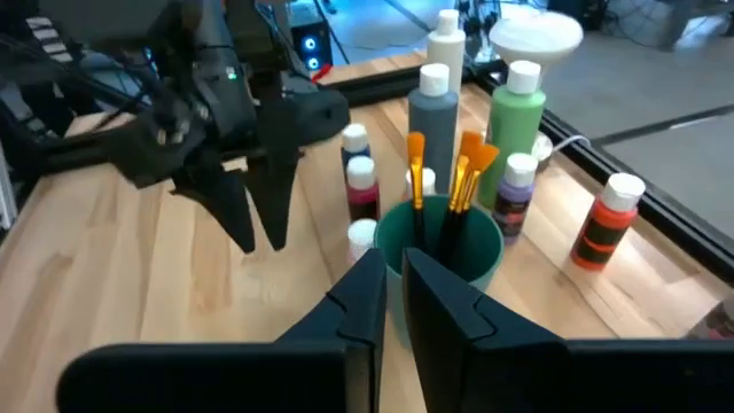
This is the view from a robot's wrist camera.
Question: Pushed sideways the short way to the frame's border, which border does the green cup at pixel (479, 246) hit, left or right?
Answer: right

Question: Should the camera pan left to bring the green cup at pixel (479, 246) to the centre of the shot?
Answer: no

